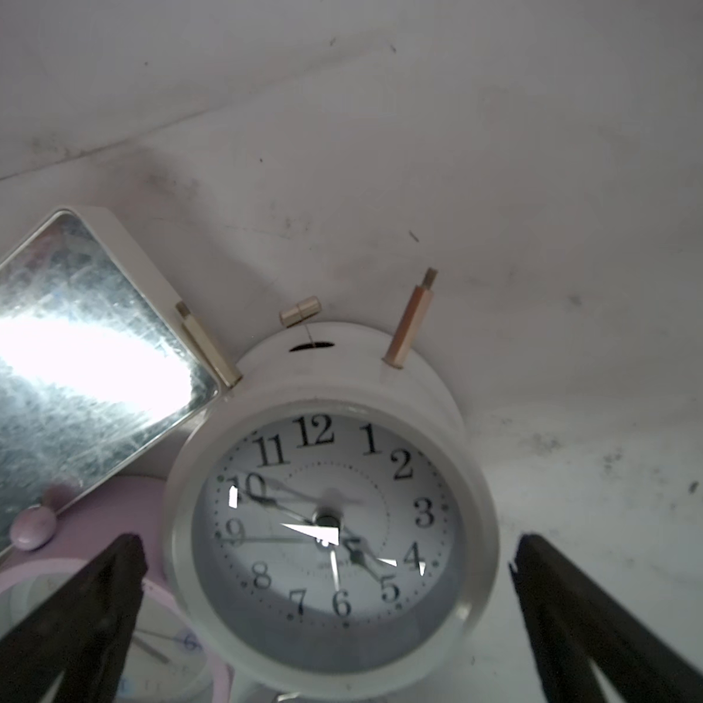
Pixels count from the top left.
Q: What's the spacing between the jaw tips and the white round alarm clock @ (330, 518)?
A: About 1.0cm
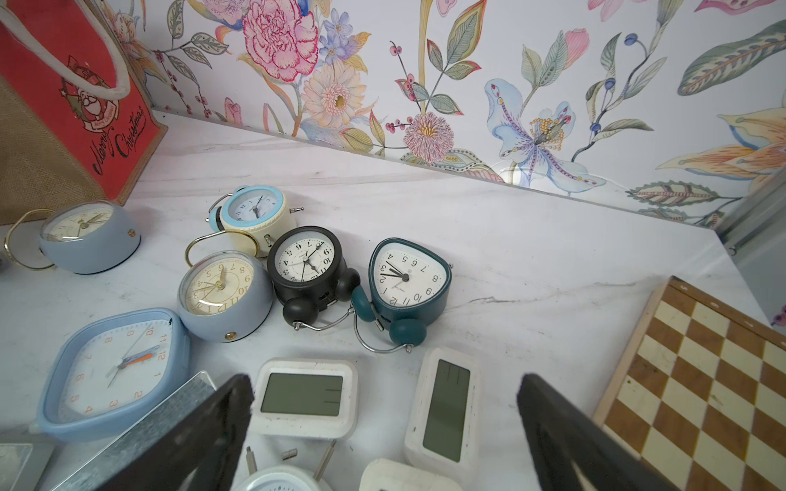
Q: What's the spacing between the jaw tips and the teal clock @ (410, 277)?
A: About 18.9cm
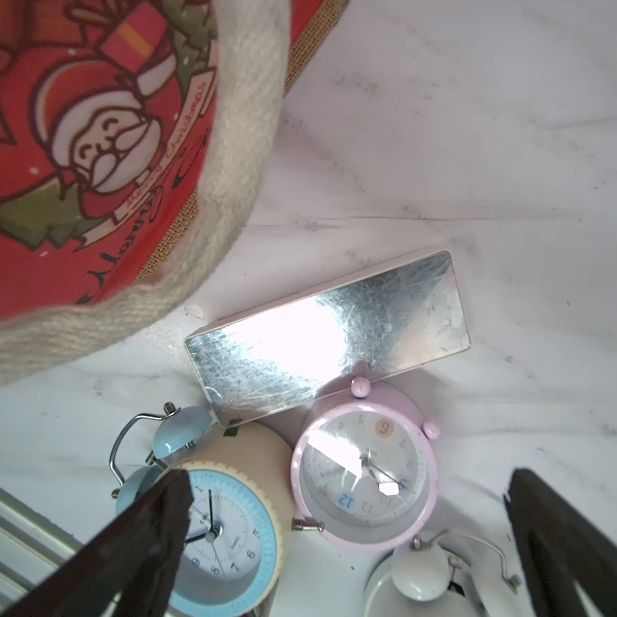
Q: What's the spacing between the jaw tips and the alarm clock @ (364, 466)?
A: About 12.1cm
